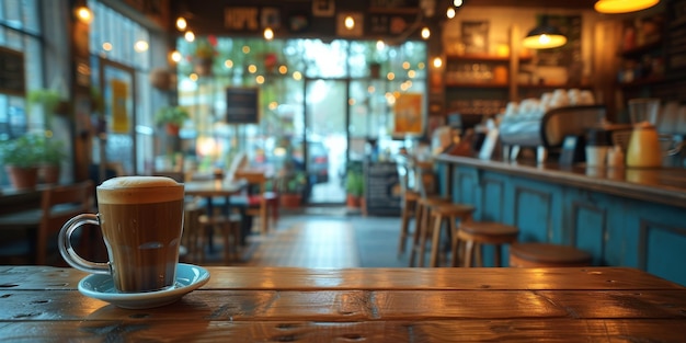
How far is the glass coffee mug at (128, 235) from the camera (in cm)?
69.5
